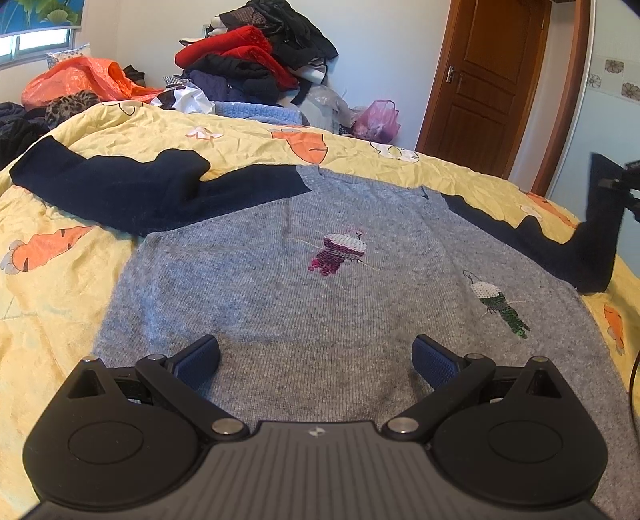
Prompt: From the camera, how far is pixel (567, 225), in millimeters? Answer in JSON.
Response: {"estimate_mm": 476}

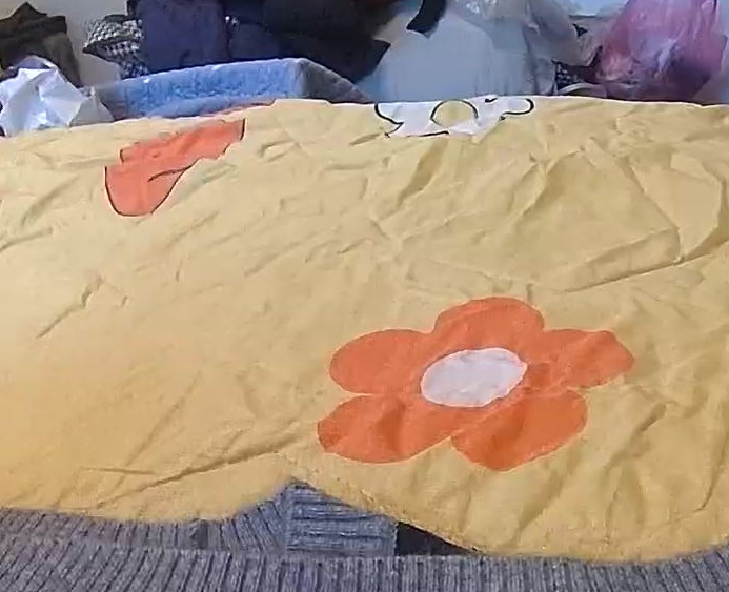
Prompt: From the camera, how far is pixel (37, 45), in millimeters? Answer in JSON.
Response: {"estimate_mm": 2426}

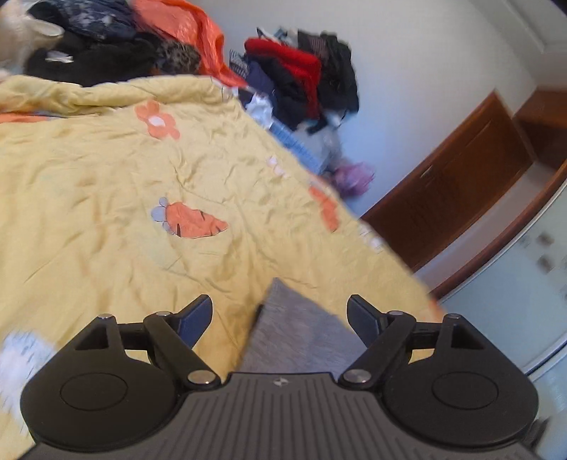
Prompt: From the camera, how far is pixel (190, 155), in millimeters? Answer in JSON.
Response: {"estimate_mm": 371}

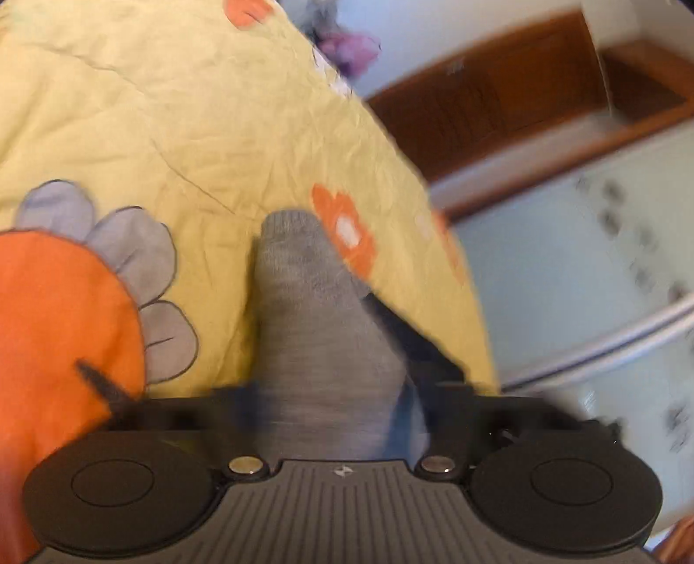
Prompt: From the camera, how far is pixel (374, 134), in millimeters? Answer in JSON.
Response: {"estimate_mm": 428}

